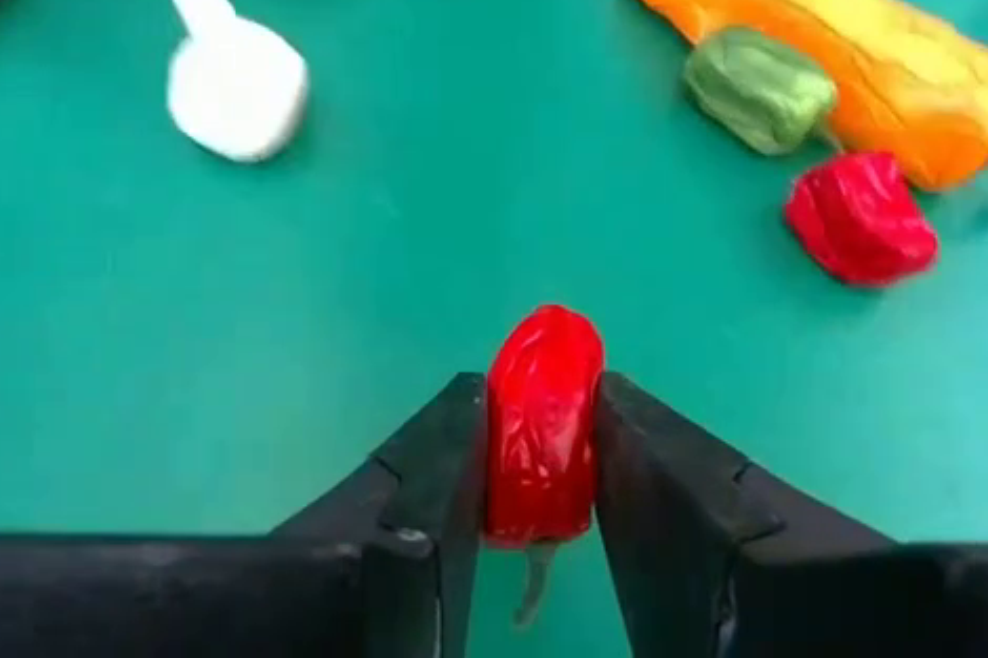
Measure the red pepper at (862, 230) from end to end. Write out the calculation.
Actual size ≈ 3.3 cm
Edge pixels: (826, 163), (890, 281)
Size in pixels = √((890 - 826)² + (281 - 163)²) = 134 px
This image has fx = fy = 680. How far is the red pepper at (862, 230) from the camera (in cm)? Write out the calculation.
Depth = focal length · actual size / size in pixels = 680 · 3.3 / 134 = 16.7 cm
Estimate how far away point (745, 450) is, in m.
0.15
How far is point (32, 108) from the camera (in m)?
0.17
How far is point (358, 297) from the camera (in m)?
0.16
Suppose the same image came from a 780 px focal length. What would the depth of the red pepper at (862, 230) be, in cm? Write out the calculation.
Depth = focal length · actual size / size in pixels = 780 · 3.3 / 134 = 19.2 cm
